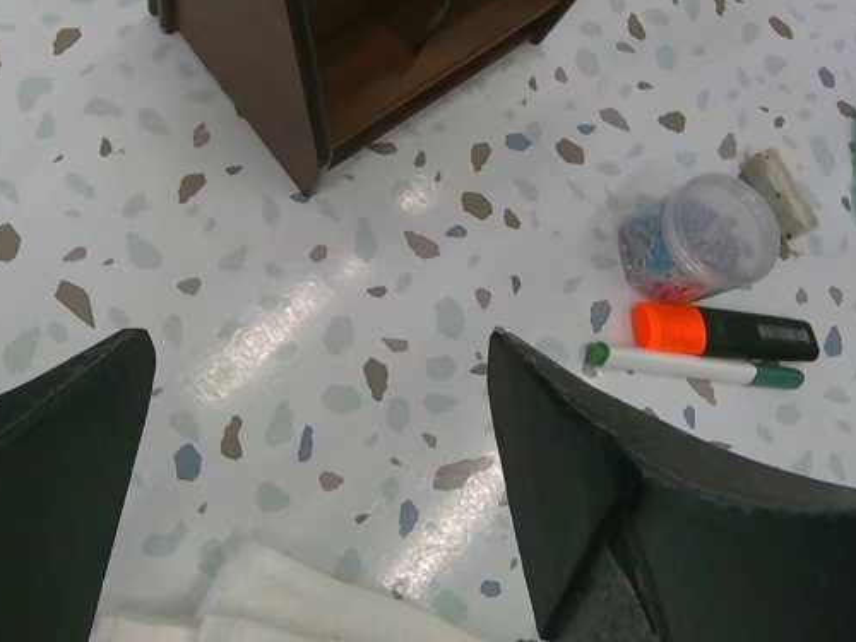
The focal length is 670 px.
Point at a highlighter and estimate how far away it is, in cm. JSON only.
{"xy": [680, 329], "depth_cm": 34.7}
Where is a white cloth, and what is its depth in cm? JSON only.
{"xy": [262, 586], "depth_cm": 26.9}
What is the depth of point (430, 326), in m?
0.34
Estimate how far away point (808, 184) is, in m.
0.42
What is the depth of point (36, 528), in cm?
9.2
